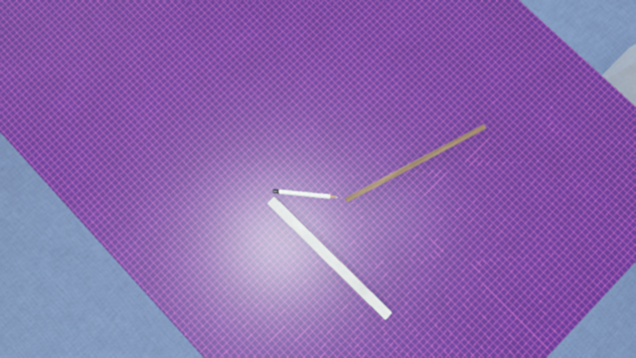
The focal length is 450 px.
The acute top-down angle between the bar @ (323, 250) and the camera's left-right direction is 44 deg.
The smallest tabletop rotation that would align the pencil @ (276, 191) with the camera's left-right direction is 6 deg.
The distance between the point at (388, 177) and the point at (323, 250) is 18 centimeters.
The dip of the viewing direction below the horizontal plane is 83 deg.
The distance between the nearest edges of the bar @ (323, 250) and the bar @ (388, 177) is 9 centimeters.
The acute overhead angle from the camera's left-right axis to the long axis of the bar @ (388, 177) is 28 deg.
